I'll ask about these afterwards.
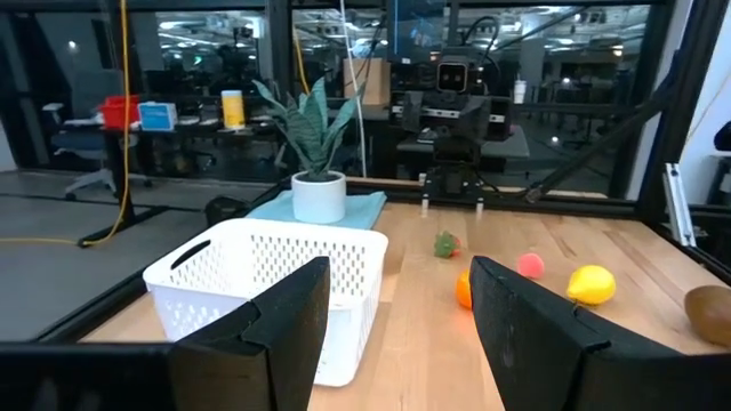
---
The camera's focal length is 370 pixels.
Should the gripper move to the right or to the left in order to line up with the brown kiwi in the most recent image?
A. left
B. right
B
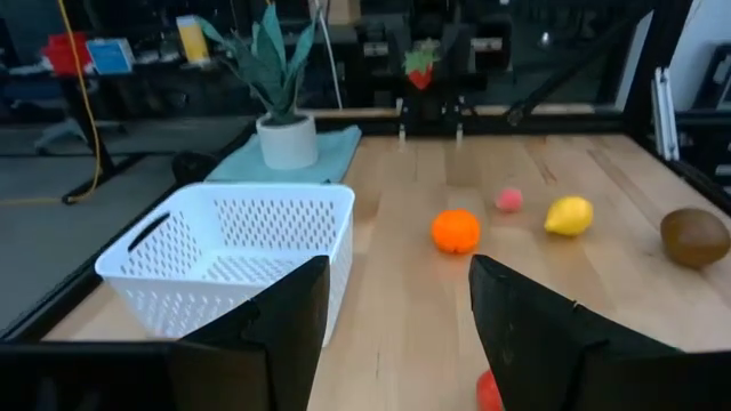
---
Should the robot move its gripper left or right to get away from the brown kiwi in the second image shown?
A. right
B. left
B
